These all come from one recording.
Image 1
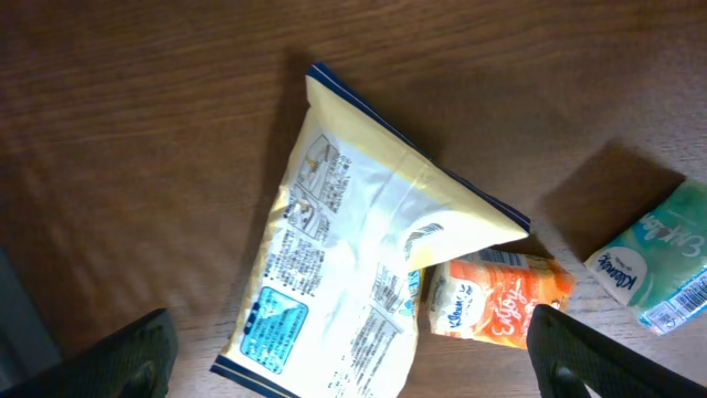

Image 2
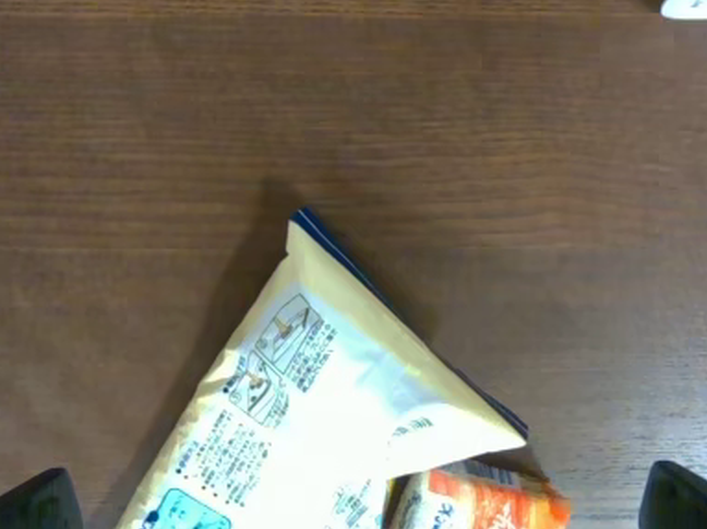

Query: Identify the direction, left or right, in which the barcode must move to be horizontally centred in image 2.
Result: left
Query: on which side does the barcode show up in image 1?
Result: right
